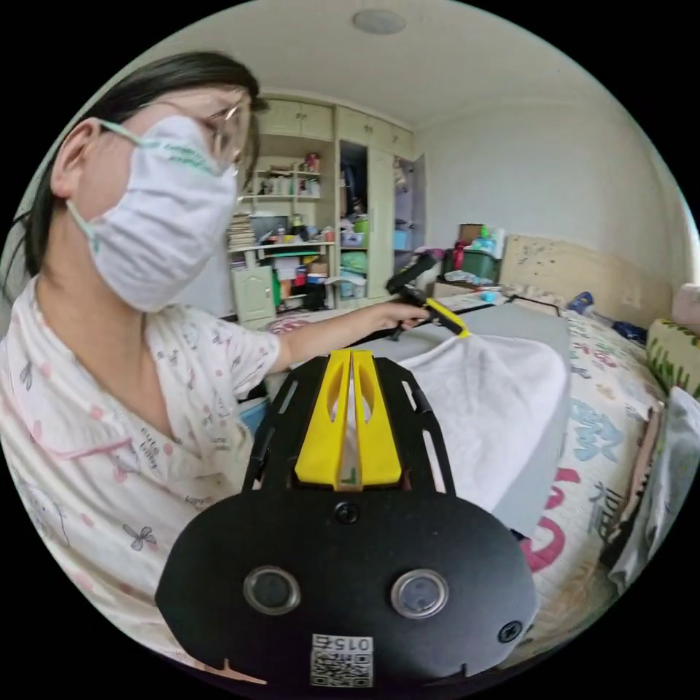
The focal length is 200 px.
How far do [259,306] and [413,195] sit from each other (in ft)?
10.803

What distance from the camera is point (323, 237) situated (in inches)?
110.26

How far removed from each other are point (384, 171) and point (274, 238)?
2185 millimetres

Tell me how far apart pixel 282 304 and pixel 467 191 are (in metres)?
3.420

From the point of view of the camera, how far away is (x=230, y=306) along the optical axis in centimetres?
295.7

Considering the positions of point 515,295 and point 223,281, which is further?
point 223,281

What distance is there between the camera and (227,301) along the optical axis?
9.499ft

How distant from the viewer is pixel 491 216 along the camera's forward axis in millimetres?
2103

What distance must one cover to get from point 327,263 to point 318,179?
156.1 centimetres

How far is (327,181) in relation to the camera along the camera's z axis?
2.564 meters

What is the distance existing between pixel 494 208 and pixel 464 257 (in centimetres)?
94.1

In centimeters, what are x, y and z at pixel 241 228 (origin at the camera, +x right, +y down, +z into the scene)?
(-136.2, -157.6, 210.9)

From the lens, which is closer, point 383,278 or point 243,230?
point 243,230

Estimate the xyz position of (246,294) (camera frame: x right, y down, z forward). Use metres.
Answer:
(-1.348, -0.777, 2.444)

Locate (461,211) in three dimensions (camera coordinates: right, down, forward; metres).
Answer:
(1.726, -2.188, 2.437)

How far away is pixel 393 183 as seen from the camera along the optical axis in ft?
9.041

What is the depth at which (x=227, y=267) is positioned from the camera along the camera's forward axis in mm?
2667

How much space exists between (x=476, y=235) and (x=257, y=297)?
3231 millimetres

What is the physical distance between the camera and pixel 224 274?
2.697 m

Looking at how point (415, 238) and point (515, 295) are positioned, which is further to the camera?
point (415, 238)

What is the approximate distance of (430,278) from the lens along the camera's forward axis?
2.874 metres
